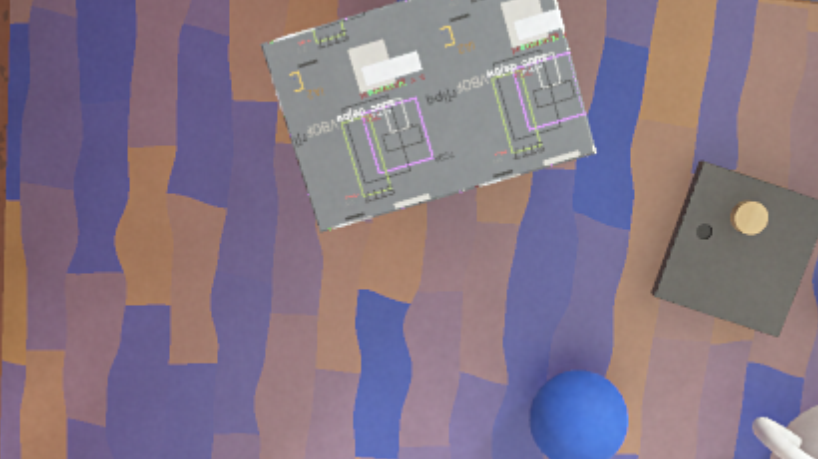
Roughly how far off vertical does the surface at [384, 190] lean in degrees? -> about 90 degrees
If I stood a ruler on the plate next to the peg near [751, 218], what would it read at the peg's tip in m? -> about 0.011 metres
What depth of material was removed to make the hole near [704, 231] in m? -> about 0.005 metres
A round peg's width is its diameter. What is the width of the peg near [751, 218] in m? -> about 0.018 metres
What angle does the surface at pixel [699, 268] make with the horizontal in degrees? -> about 0 degrees
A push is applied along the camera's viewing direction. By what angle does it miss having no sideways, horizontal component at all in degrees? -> about 8 degrees
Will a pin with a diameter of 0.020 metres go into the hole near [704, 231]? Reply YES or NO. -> NO
